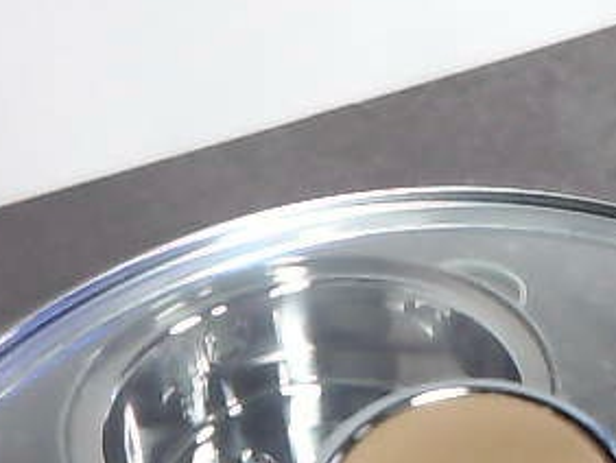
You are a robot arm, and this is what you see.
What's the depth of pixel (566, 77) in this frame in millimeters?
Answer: Its depth is about 1044 mm.
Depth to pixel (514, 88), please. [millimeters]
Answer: Maybe 1029 mm.
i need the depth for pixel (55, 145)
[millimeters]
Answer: Roughly 919 mm from the viewpoint.
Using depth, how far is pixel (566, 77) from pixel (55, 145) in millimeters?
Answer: About 511 mm apart.
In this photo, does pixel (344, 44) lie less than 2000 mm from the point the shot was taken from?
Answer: Yep.
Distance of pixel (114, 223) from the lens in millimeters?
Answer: It's 875 mm away.
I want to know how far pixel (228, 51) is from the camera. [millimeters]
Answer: Depth: 953 mm.
